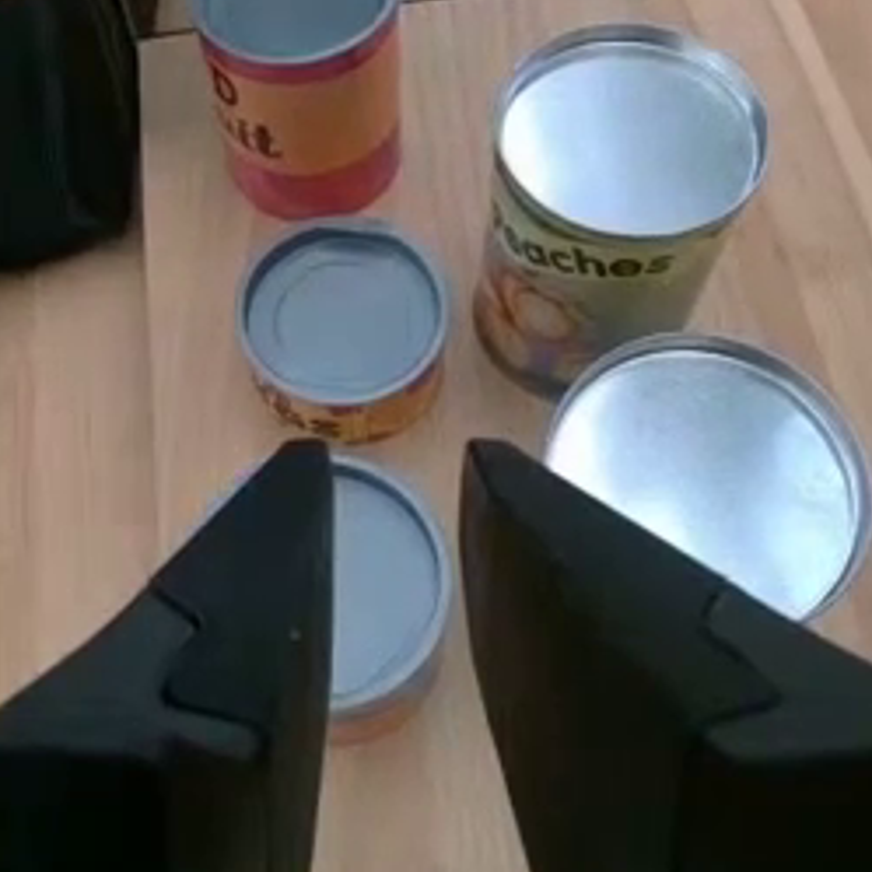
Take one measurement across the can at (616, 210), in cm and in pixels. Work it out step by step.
Real span ≈ 5.7 cm
Opposite edges: (493, 196), (730, 223)
Span in the image = √((730 − 493)² + (223 − 196)²) = 239 px
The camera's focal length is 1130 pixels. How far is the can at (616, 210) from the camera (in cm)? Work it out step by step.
Distance = focal length × real span / span in the image = 1130 × 5.7 / 239 = 26.9 cm
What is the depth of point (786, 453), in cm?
24.5
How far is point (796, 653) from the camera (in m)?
0.066
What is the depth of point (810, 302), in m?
0.414
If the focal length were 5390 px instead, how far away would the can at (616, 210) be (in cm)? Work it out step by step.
Distance = focal length × real span / span in the image = 5390 × 5.7 / 239 = 128.5 cm
